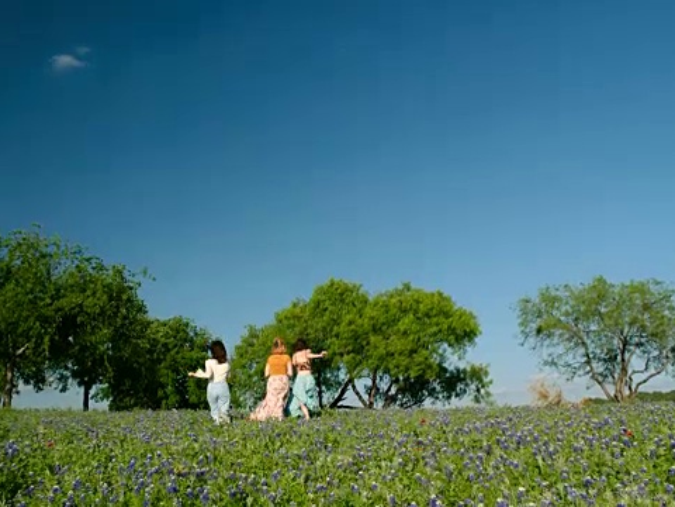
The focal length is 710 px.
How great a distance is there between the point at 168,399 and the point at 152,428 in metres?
51.2

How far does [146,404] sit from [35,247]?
75.8ft

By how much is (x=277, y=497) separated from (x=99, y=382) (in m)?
48.9

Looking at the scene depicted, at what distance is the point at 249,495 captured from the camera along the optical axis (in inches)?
304

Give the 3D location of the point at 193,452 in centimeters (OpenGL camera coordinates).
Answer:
(-213, -294, -1037)

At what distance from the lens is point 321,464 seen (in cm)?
887

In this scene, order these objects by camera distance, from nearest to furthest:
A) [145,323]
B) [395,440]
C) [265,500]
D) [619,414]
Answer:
[265,500]
[395,440]
[619,414]
[145,323]

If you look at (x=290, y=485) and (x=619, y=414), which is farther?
(x=619, y=414)

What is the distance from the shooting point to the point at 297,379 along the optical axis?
20705 millimetres

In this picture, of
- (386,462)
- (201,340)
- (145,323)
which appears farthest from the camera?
(201,340)

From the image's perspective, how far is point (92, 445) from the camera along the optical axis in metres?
11.5

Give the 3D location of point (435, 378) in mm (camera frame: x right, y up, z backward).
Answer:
(8042, -10275, -58639)

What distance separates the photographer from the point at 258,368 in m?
57.9

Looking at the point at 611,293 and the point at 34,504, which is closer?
the point at 34,504

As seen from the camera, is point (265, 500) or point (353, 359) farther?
point (353, 359)

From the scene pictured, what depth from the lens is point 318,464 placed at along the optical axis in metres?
8.72

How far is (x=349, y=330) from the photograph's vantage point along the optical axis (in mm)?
55255

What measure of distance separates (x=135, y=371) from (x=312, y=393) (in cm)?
3749

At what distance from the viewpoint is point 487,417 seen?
14580 mm

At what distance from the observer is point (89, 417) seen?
20454mm

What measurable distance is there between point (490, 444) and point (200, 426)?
7503mm

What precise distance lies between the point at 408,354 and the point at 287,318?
35.7 ft

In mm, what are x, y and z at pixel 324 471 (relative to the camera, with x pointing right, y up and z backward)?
(-163, -2616, -8507)
